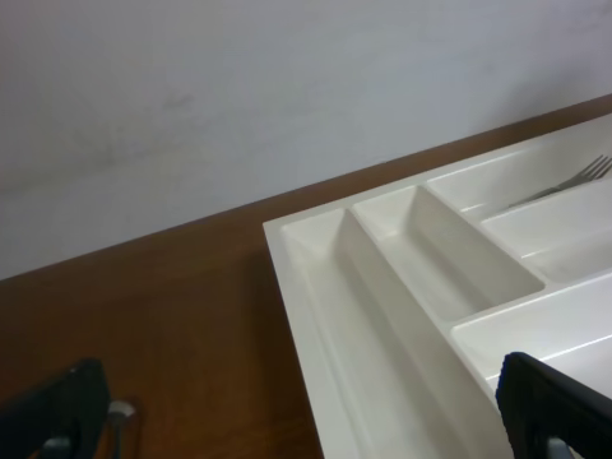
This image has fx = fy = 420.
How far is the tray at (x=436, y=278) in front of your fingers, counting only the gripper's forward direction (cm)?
Around 25.1 cm forward.

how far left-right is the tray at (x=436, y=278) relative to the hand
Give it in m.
0.119 m to the right to line up with the tray at (x=436, y=278).

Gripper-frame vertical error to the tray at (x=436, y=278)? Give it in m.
The gripper's vertical error to the tray at (x=436, y=278), expressed in its own frame, is 0.134 m down.

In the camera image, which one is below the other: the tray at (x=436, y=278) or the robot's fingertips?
In the camera image, the robot's fingertips are below the tray at (x=436, y=278).

